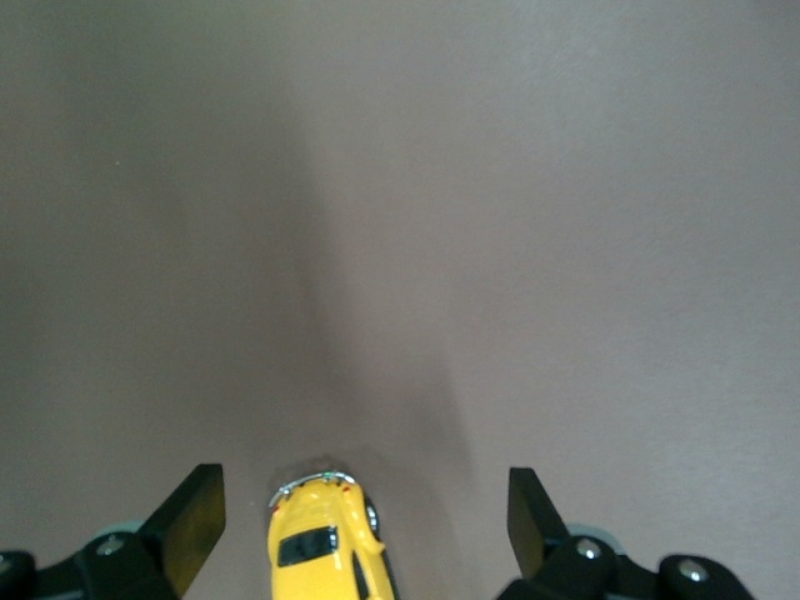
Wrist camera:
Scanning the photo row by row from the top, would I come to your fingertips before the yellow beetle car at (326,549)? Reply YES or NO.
YES.
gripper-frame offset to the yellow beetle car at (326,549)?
It's 19 millimetres to the left, 40 millimetres down and 21 millimetres forward.
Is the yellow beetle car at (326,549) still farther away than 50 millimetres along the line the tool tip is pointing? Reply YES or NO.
NO
